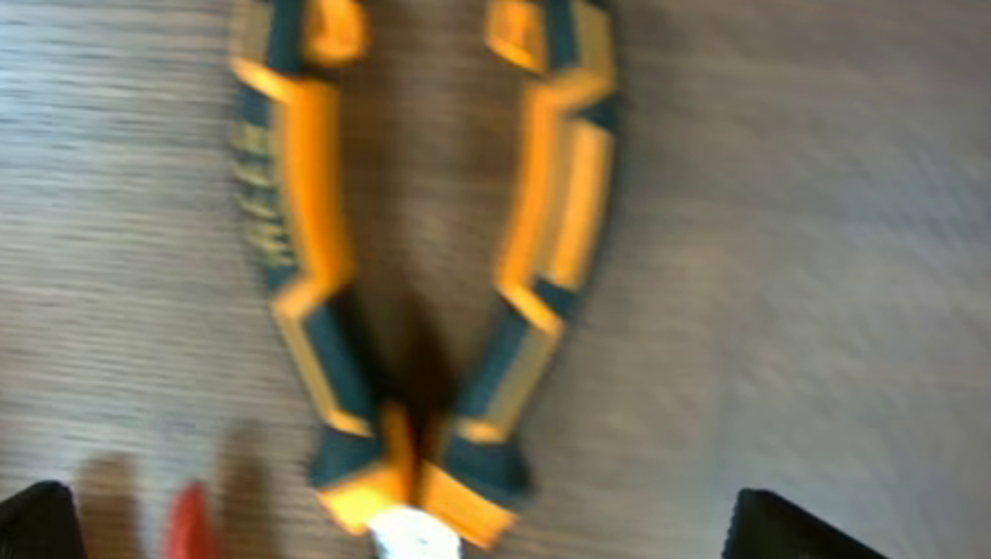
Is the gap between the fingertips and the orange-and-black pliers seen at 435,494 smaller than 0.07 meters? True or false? True
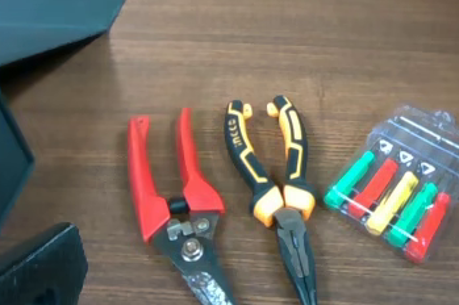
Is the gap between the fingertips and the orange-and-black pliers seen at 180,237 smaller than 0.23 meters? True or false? True
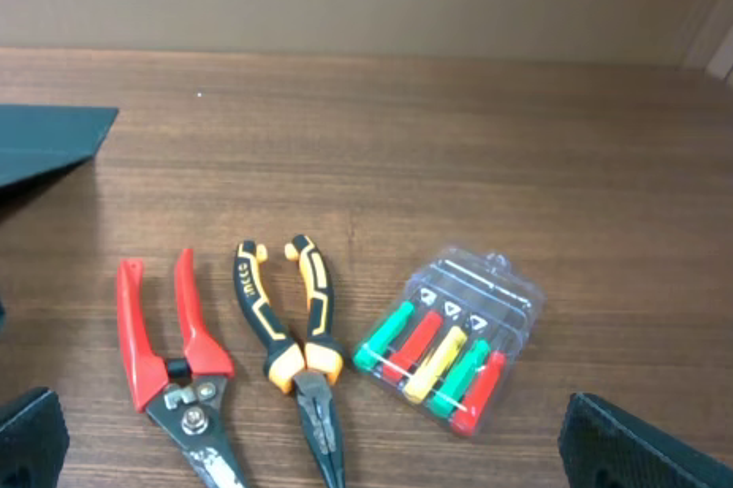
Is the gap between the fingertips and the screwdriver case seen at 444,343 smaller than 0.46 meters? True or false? True
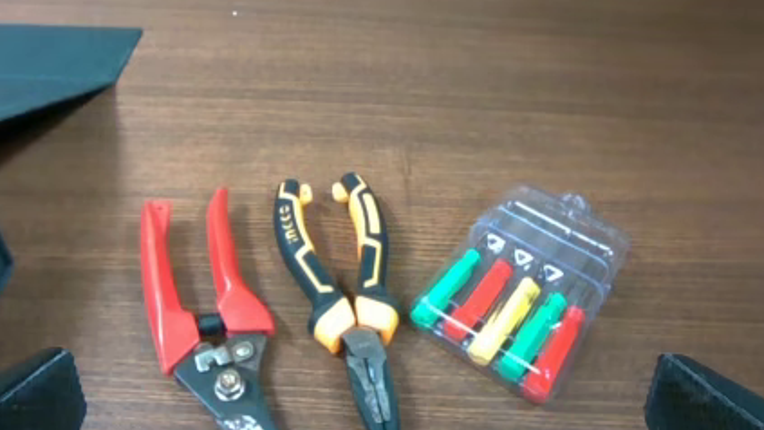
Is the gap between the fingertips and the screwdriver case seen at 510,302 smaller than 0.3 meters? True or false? True
